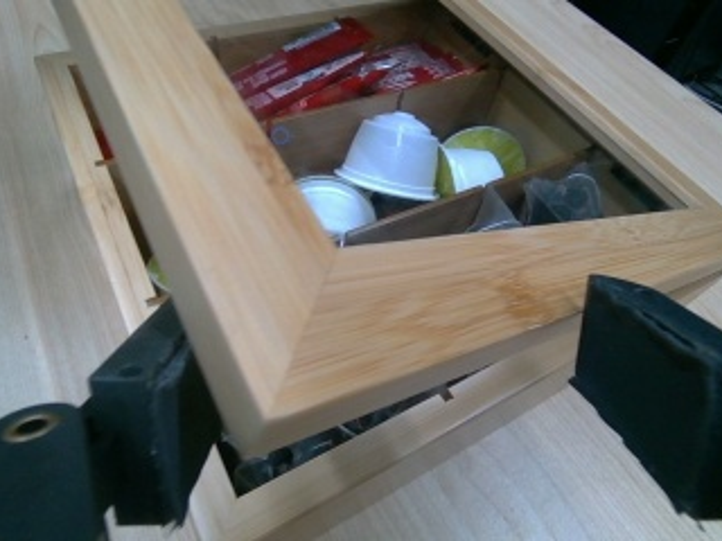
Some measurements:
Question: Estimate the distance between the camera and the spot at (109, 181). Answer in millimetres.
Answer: 183 mm

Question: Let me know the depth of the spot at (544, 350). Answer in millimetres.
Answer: 166 mm

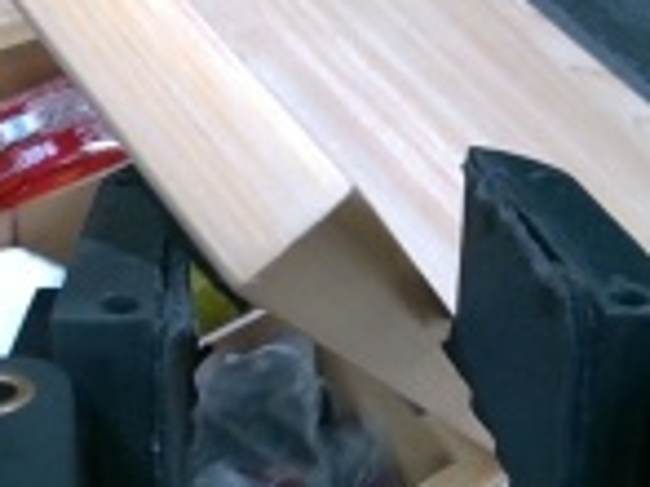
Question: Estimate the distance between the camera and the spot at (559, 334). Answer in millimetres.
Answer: 77 mm

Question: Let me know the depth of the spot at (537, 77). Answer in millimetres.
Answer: 496 mm

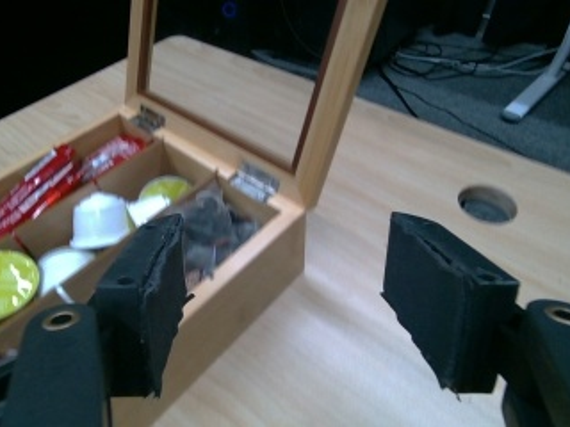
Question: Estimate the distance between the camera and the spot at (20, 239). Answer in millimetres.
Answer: 267 mm

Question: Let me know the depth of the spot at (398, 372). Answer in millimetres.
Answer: 269 mm

